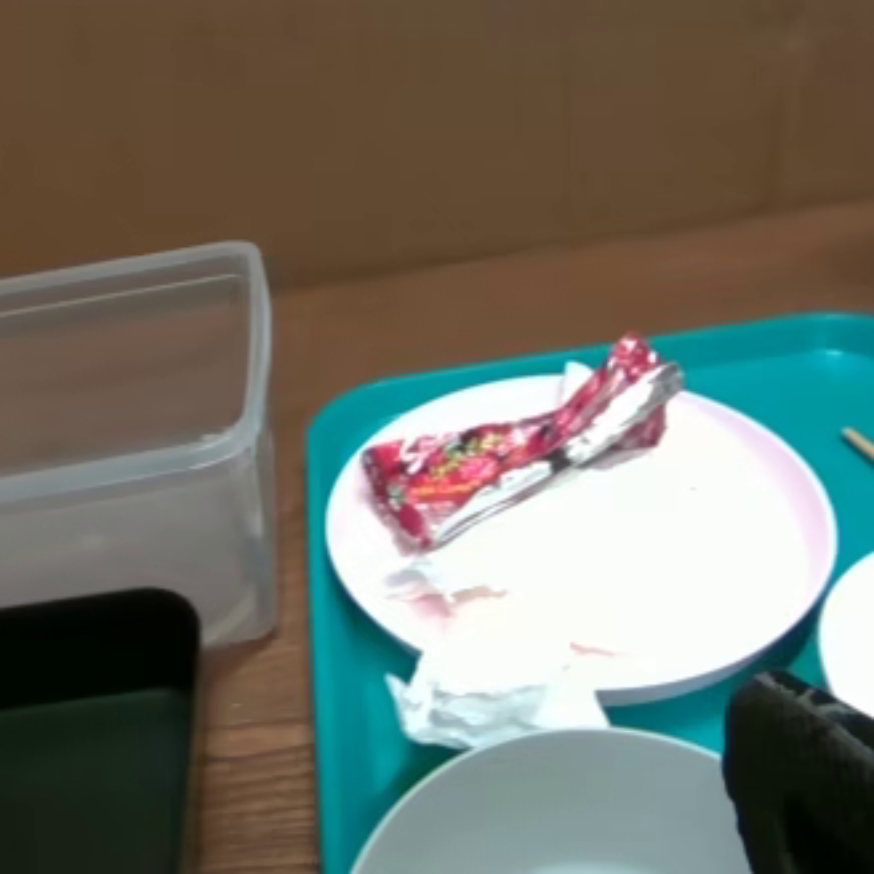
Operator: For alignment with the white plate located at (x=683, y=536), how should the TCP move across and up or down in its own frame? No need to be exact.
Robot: 0.14 m right / 0.12 m down
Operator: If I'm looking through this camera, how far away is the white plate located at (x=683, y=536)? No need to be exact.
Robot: Roughly 0.33 m
